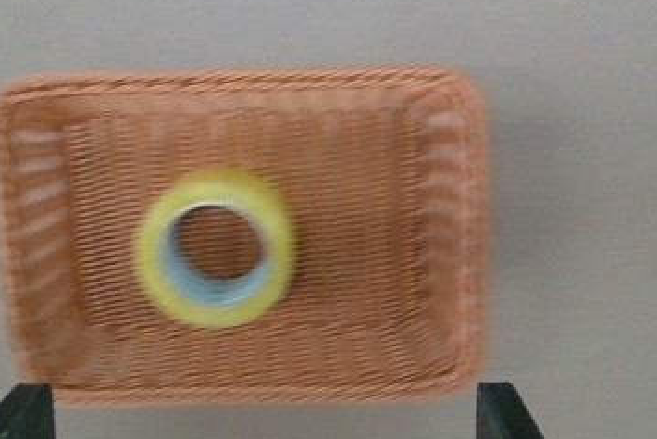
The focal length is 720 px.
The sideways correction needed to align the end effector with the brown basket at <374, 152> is 0.06 m to the right.
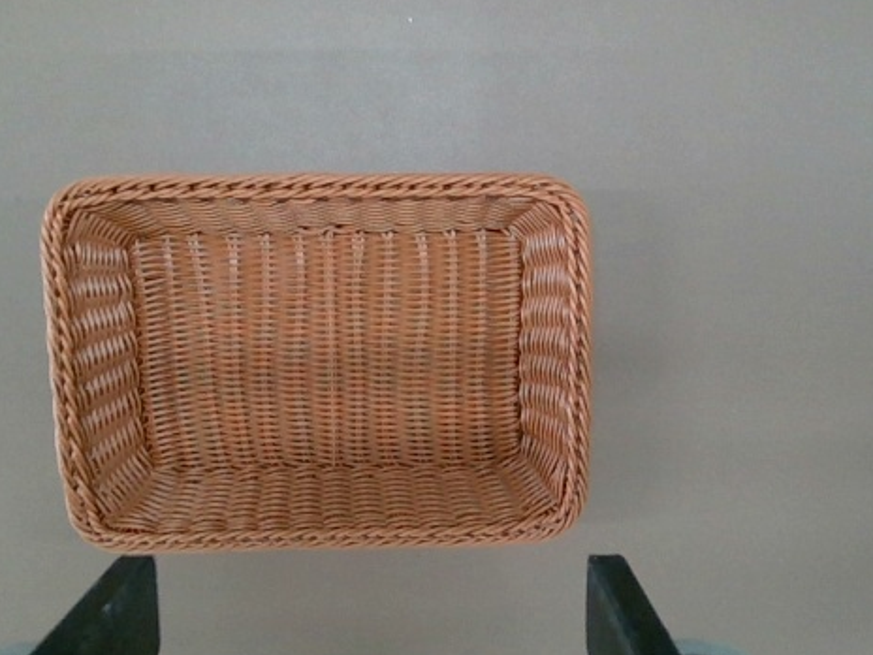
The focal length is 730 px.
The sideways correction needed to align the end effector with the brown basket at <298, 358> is 0.08 m to the left.
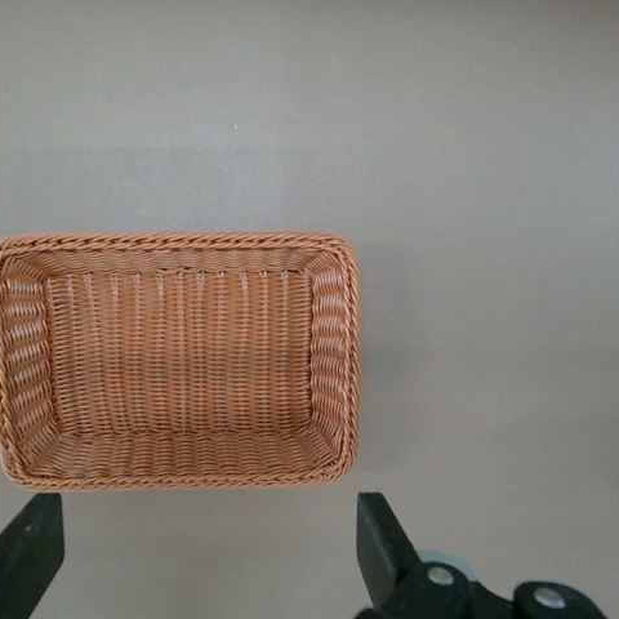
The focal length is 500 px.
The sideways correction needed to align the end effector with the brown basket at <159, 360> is 0.08 m to the left.
